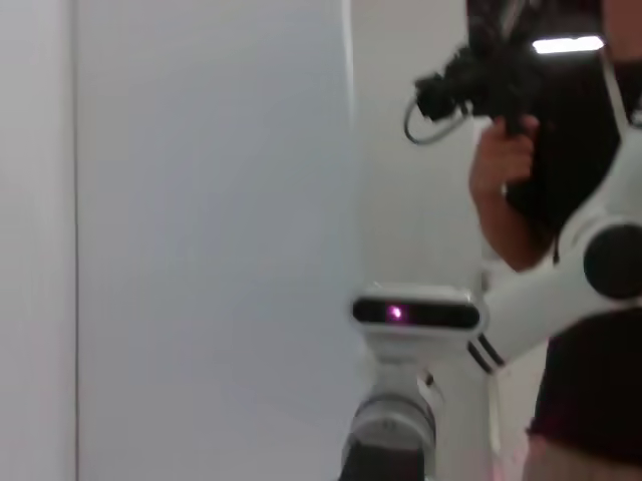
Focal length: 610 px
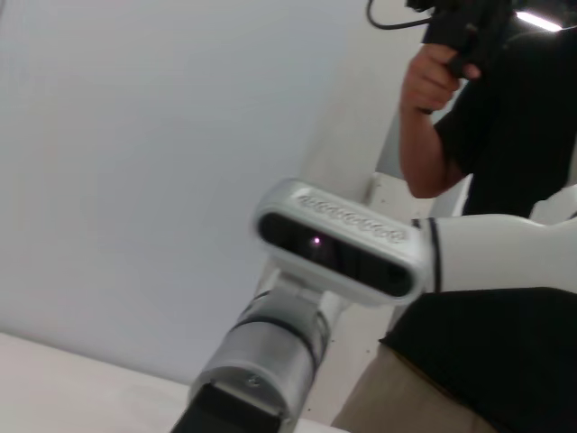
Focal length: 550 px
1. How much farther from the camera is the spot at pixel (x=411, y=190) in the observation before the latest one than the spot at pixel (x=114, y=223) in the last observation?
84.8 centimetres
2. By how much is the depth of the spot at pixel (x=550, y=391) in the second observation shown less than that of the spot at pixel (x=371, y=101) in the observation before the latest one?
80.0 centimetres
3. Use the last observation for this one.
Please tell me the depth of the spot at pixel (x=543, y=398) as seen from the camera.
70.9 centimetres
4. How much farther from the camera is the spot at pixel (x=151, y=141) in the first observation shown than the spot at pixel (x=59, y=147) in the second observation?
17.7 centimetres
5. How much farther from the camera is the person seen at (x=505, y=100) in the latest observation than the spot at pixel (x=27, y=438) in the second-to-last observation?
10.9 centimetres
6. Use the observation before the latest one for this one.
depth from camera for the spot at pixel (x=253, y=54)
78.9 centimetres
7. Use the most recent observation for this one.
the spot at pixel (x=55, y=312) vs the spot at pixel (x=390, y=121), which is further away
the spot at pixel (x=390, y=121)
